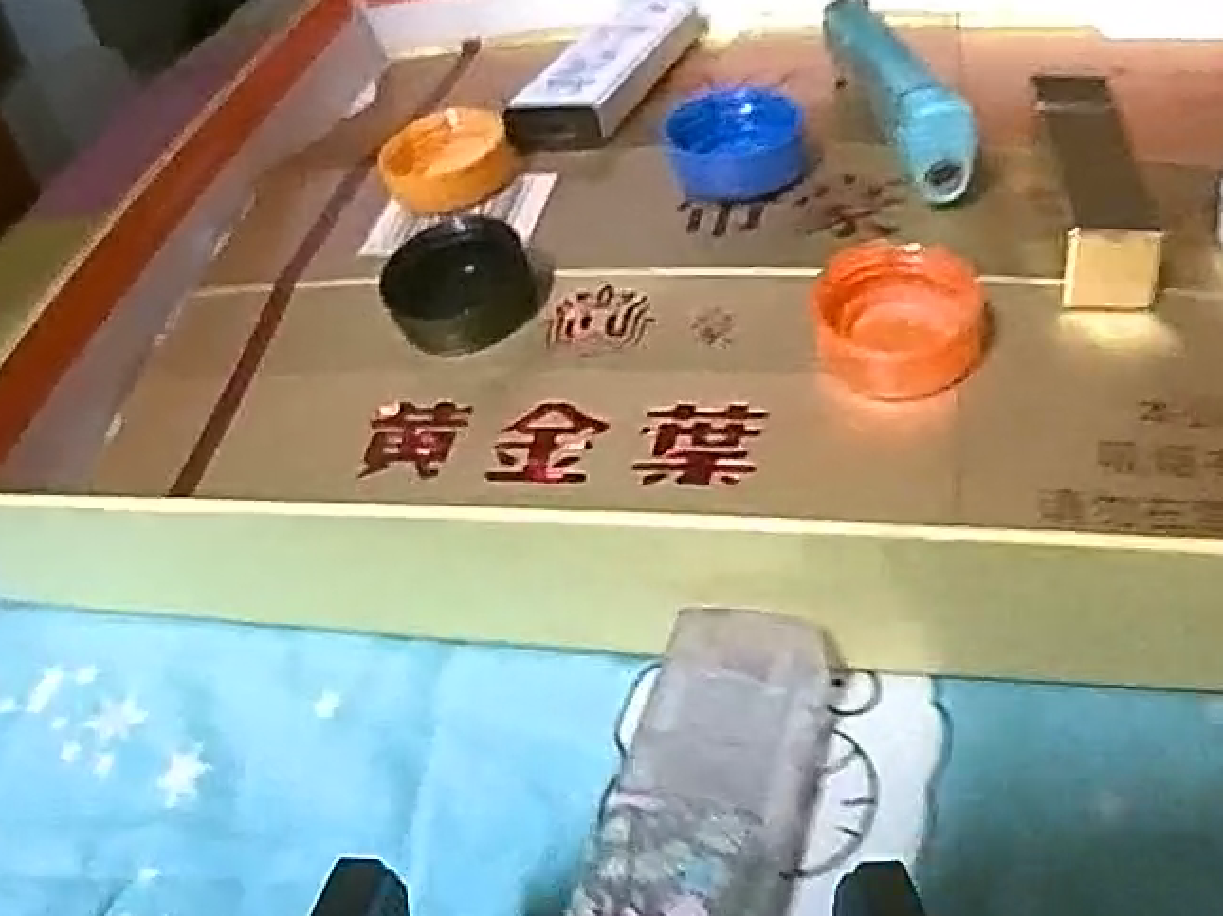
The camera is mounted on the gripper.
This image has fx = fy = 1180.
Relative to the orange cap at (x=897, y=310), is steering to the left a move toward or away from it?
Away from.
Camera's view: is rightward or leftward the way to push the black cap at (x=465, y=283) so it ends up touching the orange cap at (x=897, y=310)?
Rightward.
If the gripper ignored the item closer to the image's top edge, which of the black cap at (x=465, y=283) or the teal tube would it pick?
The black cap.
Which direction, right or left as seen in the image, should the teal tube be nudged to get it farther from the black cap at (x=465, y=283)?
Right.
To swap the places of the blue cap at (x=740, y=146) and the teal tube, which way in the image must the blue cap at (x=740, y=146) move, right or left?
Right.
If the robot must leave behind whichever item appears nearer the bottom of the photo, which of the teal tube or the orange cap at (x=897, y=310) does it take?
The teal tube.
